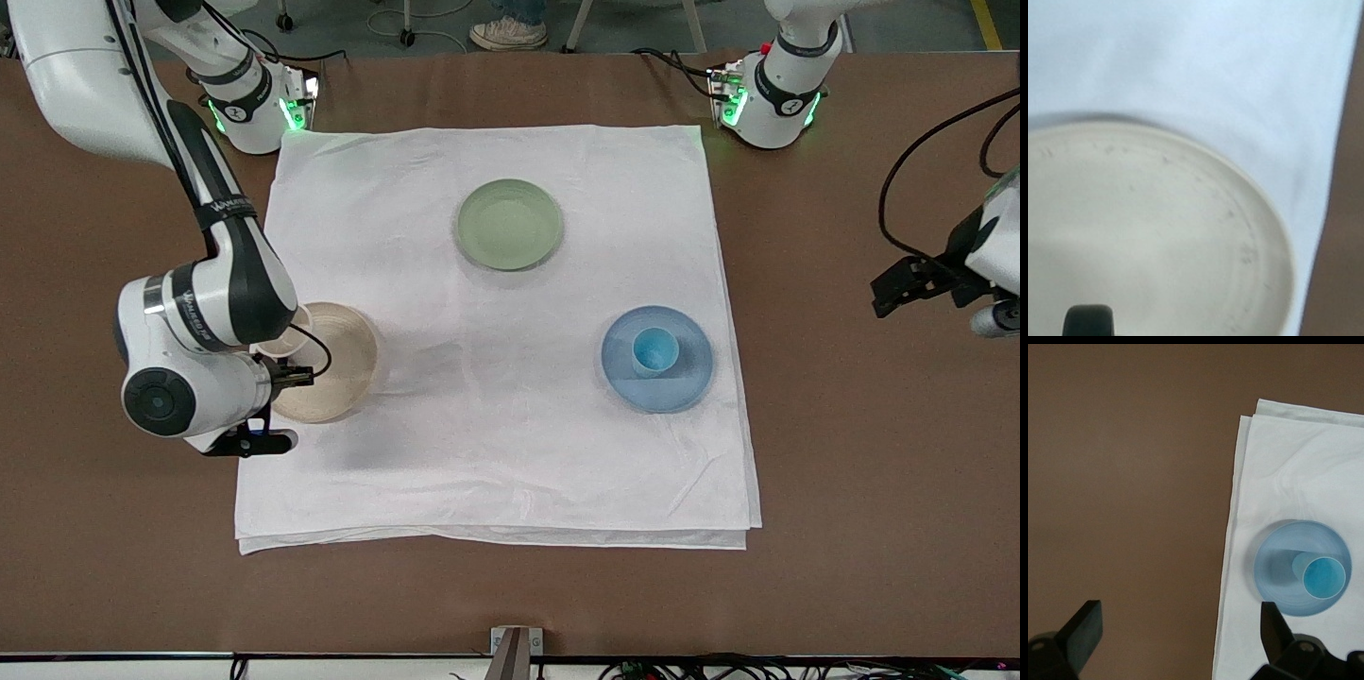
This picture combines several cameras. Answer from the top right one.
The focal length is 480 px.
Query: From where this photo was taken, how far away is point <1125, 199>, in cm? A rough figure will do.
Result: 27 cm
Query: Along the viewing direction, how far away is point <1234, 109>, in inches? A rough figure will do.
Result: 10 in
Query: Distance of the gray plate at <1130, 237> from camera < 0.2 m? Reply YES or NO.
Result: NO
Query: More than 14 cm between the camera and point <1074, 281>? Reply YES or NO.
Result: YES
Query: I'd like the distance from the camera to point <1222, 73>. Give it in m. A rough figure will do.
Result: 0.26 m
